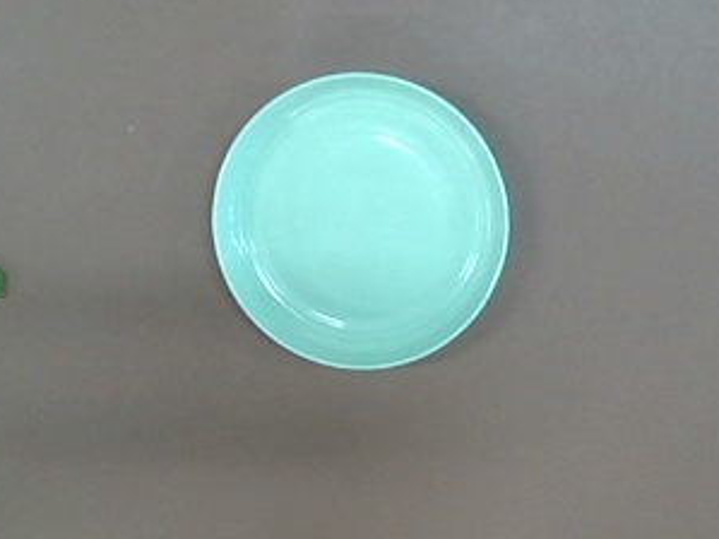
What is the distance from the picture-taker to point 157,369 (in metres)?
0.685

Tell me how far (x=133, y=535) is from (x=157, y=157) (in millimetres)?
284

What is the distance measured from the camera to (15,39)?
66.1 centimetres

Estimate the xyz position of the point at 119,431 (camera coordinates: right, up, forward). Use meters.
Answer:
(-0.176, -0.121, 0.696)

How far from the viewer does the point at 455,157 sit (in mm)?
631

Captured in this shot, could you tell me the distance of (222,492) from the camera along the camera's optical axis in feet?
2.277

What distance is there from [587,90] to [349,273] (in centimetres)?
20.4

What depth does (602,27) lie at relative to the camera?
0.616 meters

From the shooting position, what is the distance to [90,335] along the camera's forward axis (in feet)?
2.254

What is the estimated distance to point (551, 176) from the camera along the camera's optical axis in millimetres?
634

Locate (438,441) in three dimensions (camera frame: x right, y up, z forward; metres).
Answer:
(0.058, -0.126, 0.670)

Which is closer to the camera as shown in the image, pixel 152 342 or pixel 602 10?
pixel 602 10

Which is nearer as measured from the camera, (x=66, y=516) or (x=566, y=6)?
(x=566, y=6)

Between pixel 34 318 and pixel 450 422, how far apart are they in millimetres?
310

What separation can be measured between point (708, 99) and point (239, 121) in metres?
0.317

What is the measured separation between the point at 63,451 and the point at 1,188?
196 millimetres

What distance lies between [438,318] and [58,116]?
29.6 centimetres

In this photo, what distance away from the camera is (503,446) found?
0.665 meters

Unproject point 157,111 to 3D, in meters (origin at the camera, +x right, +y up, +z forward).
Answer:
(-0.137, 0.107, 0.657)

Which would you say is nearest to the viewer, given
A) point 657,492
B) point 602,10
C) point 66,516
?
point 602,10

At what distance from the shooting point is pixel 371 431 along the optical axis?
2.212 feet

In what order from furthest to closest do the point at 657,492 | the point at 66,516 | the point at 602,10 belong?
the point at 66,516 → the point at 657,492 → the point at 602,10

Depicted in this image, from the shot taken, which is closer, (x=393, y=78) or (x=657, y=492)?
(x=393, y=78)
